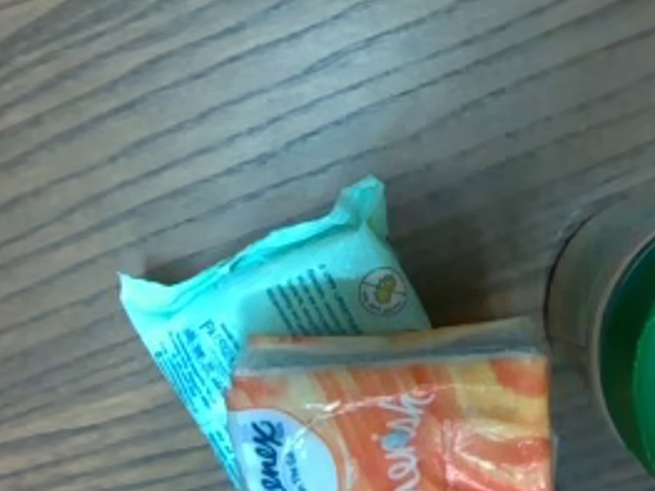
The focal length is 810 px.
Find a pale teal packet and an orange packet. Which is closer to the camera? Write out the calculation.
Pale teal packet: at (315, 282), depth ≈ 20.7 cm
Orange packet: at (387, 424), depth ≈ 17.5 cm
Depths: 17.5 < 20.7
Answer: orange packet
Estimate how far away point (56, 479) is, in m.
0.25
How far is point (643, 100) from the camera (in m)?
0.23
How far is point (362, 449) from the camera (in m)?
0.18
